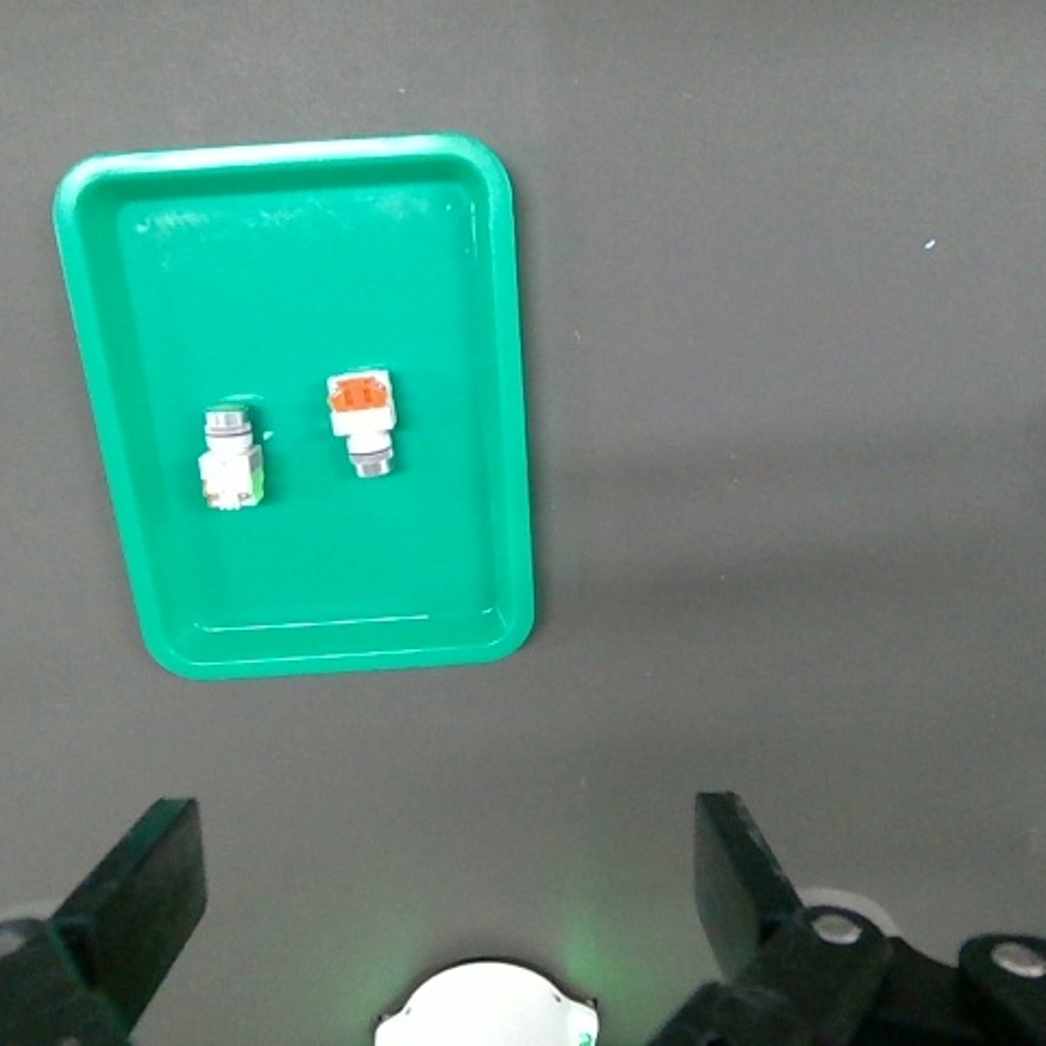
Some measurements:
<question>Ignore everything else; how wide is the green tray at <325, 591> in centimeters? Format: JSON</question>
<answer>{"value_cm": 26.5}</answer>
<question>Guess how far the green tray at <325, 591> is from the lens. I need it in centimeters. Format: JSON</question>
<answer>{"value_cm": 58.6}</answer>
